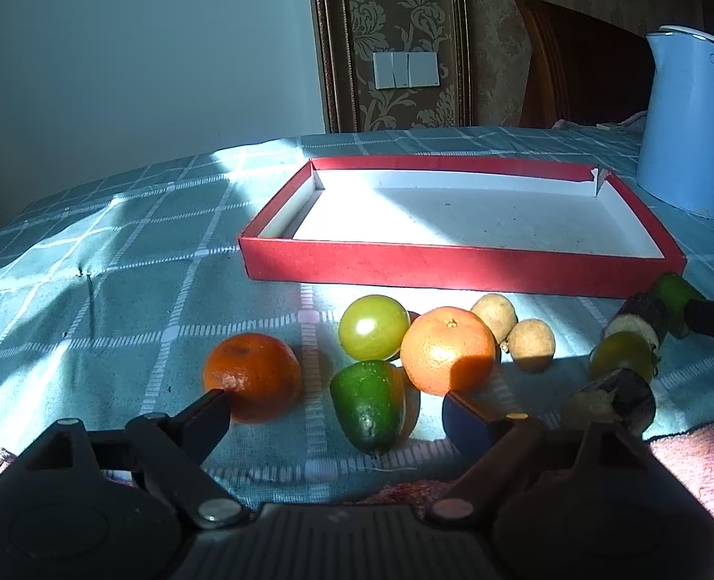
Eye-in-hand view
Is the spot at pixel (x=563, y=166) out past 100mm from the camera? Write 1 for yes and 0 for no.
1

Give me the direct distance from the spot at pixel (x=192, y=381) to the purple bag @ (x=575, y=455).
The camera can't see the purple bag from here.

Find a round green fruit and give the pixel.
(x=373, y=328)

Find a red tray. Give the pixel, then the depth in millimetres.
(x=454, y=269), 242mm

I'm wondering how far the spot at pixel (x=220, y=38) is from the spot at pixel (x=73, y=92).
352mm

